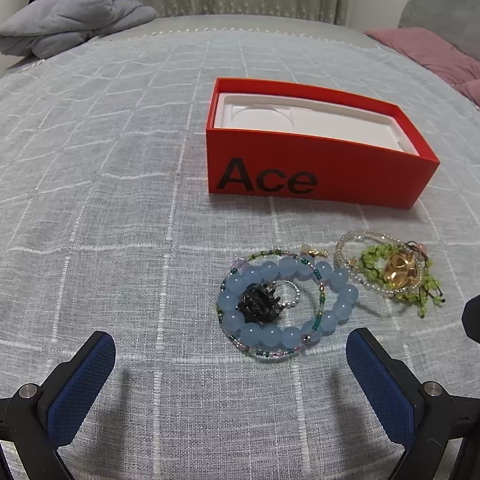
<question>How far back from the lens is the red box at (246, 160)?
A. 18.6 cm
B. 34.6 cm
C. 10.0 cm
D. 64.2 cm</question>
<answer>A</answer>
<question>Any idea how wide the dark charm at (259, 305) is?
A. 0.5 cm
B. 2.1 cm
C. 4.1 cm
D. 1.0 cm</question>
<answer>B</answer>
